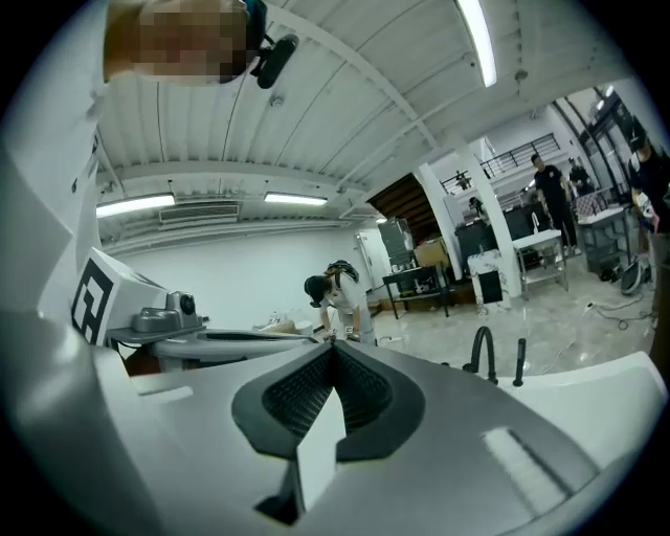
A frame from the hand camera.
### At what distance from the camera does pixel [454, 266] appear, in m? Roughly is fine. Just the number.
2.6

### Depth to pixel [397, 160], please. [m] Roughly is fine. Just the number.
2.6

### How far away does pixel [240, 295] sit from the point where this was shot, in m? Roughly is fine. Just the number.
2.8

### what depth is pixel [267, 231] at
[m] Roughly is fine. Just the number.
3.4

### Which is the closer of the two, pixel [393, 133] or pixel [249, 280]?
pixel [393, 133]

### how far is pixel [454, 266] from pixel [397, 160] in real life
[m] Roughly is fine. Just the number.
2.3

